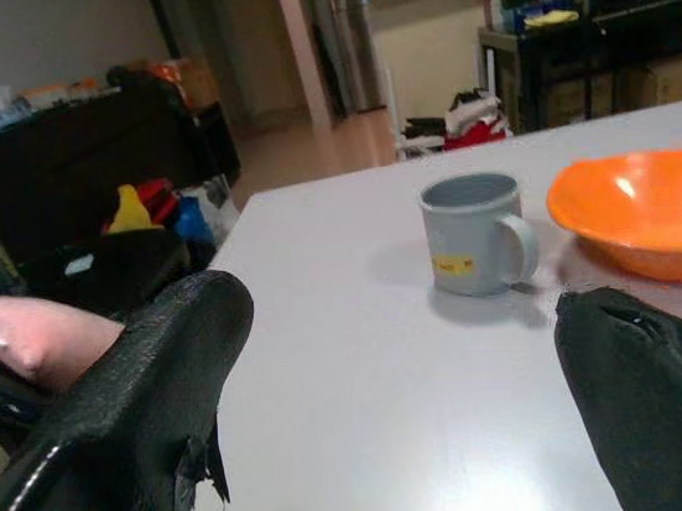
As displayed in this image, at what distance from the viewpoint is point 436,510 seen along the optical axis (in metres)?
0.25

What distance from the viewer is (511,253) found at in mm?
368

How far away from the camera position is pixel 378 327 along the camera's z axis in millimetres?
397

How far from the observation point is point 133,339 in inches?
2.76

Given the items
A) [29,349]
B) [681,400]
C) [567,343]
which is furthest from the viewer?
[29,349]

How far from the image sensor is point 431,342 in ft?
1.19

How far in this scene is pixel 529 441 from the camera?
268 mm

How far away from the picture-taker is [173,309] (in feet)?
0.25

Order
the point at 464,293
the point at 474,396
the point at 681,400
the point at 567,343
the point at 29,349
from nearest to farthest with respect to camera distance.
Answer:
the point at 681,400, the point at 567,343, the point at 474,396, the point at 464,293, the point at 29,349

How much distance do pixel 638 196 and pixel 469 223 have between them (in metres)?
0.18

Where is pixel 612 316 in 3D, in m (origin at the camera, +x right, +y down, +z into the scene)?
(0.043, 0.010, 0.079)

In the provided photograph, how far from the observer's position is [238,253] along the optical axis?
1.991 feet

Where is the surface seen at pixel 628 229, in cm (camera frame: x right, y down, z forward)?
(24.4, -2.2, 42.0)

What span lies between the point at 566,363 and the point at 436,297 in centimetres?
31.9

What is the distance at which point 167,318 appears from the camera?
0.07m

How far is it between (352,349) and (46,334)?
0.48m

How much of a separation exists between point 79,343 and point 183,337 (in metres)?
0.70

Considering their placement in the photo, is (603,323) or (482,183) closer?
(603,323)

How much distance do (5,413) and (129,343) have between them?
0.59 m

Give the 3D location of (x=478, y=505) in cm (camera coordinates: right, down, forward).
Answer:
(6.8, 12.3, 24.3)

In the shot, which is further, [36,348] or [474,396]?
[36,348]
